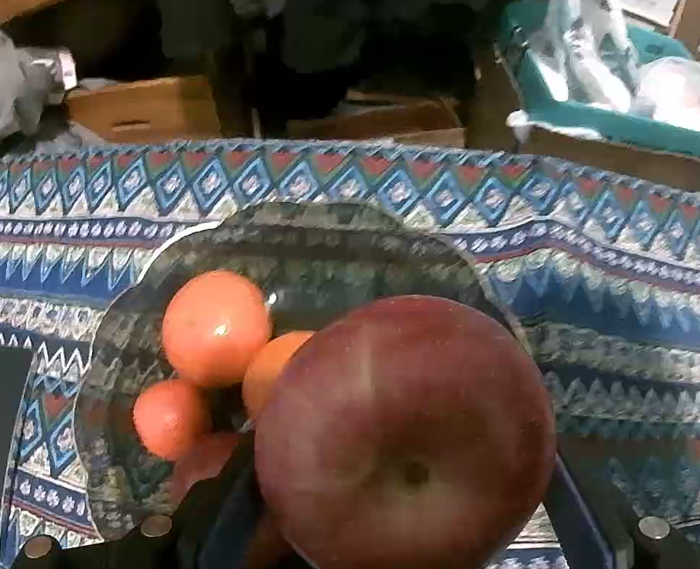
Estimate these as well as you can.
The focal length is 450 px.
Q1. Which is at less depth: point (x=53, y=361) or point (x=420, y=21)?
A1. point (x=53, y=361)

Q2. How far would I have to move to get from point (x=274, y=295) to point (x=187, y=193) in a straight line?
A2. 11.7 cm

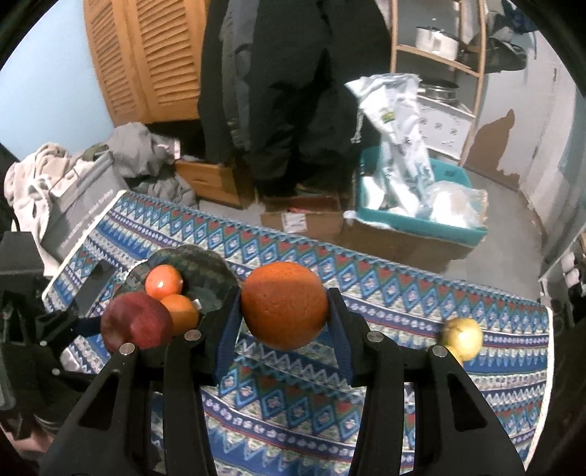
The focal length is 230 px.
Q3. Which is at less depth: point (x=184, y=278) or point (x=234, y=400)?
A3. point (x=234, y=400)

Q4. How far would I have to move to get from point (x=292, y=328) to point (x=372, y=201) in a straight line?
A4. 48.5 cm

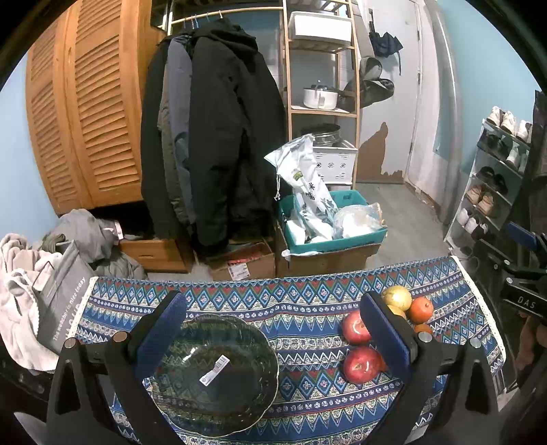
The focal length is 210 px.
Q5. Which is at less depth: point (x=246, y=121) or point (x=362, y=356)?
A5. point (x=362, y=356)

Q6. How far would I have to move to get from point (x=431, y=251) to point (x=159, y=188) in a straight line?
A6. 147.2 cm

